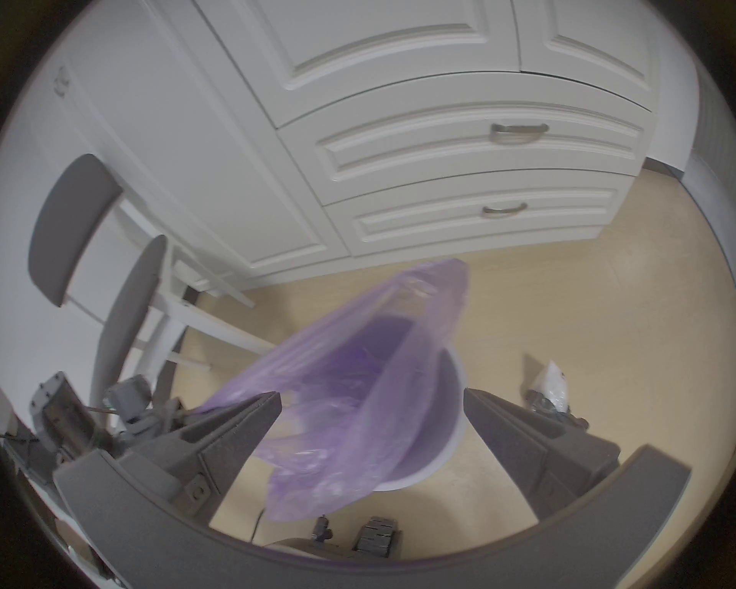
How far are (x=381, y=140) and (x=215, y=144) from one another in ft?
1.00

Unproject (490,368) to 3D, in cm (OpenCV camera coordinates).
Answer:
(27.3, 16.3, 38.5)

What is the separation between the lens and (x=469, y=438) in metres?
0.33

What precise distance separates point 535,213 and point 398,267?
1.298 ft

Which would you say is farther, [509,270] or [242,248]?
[242,248]

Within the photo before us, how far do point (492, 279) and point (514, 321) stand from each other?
4.94 inches

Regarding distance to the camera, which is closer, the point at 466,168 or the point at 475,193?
the point at 466,168

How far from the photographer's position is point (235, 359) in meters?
0.63

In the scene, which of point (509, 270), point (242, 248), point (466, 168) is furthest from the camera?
point (242, 248)

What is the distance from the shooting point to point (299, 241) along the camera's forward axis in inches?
19.68

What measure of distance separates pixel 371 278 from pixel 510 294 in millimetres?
389

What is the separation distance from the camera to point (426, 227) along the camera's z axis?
0.45 meters

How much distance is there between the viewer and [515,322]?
0.41 metres

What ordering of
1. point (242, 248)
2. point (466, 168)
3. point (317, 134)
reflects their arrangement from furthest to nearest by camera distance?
1. point (242, 248)
2. point (466, 168)
3. point (317, 134)

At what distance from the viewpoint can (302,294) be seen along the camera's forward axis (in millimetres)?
658

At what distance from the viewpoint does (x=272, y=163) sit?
0.31 metres

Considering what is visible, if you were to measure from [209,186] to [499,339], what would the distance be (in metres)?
0.74

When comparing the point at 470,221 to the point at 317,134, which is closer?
the point at 317,134

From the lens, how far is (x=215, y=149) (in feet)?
0.85

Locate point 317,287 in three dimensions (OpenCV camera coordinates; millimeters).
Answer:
(-166, -24, 649)

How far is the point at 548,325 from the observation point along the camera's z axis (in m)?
0.37

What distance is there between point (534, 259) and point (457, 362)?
1.558 feet

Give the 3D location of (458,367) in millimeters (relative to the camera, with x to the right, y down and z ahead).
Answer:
(102, 81, 204)
